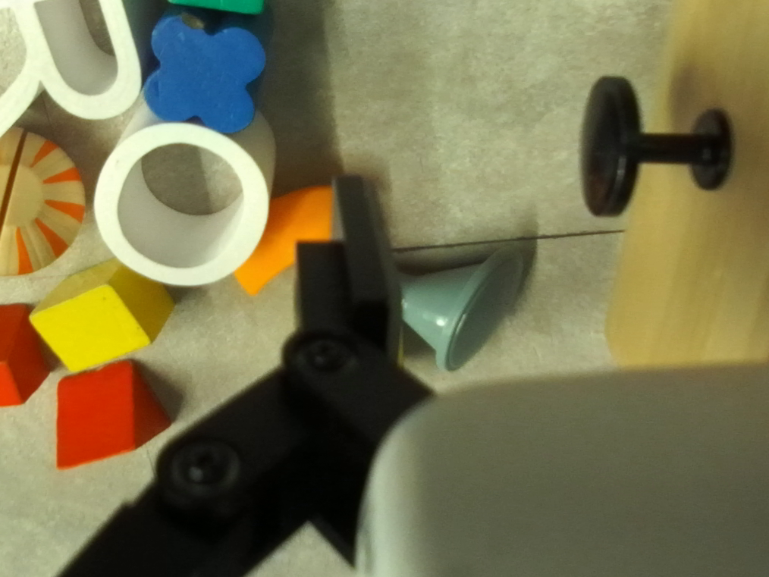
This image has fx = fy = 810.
how wide the blue clover-shaped block near [207, 42] is?
roughly 33 mm
Depth estimate for the blue clover-shaped block near [207, 42], please.
roughly 257 mm
